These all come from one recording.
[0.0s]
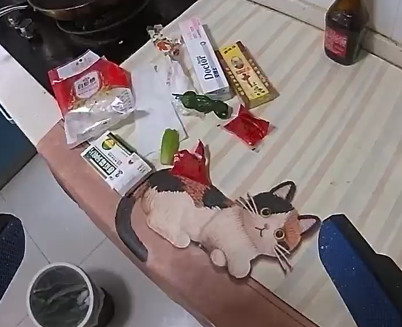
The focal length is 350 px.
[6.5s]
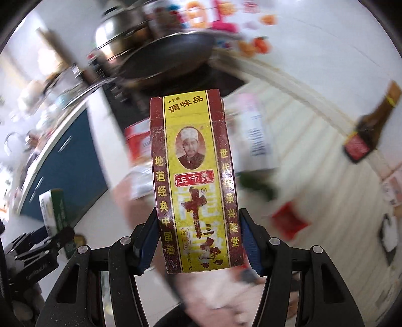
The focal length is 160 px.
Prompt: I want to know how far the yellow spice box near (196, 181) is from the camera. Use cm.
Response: 9.9

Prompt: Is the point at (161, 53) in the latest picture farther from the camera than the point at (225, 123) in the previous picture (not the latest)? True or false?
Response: False.

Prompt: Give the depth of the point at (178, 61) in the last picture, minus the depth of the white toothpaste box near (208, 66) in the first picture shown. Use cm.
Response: -25.9

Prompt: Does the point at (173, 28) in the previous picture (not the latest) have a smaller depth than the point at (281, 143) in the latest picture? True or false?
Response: False.

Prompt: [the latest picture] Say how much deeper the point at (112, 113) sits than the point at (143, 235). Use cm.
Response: 39.7

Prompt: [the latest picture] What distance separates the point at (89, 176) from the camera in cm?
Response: 107.1

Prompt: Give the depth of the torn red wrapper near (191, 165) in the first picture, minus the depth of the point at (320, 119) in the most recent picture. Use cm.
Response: 25.5

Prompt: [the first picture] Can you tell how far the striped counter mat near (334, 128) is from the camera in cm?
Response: 57.3

